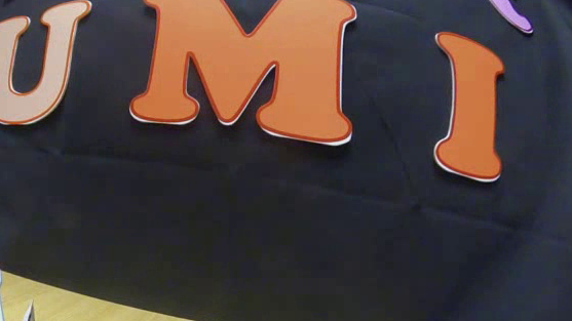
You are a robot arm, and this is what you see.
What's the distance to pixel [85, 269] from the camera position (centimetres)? I'd estimate 52.7 cm.
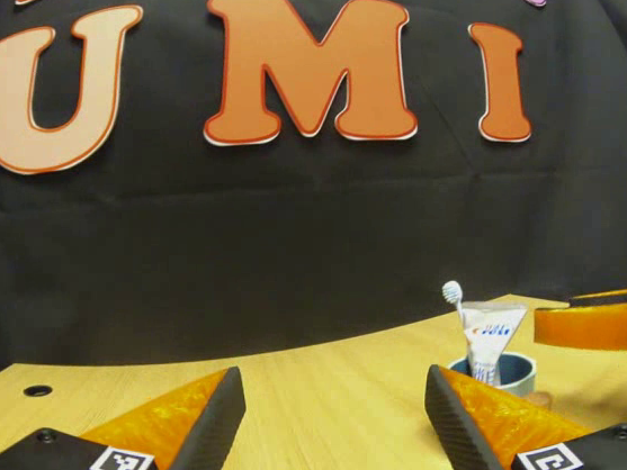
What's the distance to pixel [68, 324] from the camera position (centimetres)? I'd estimate 53.8 cm.
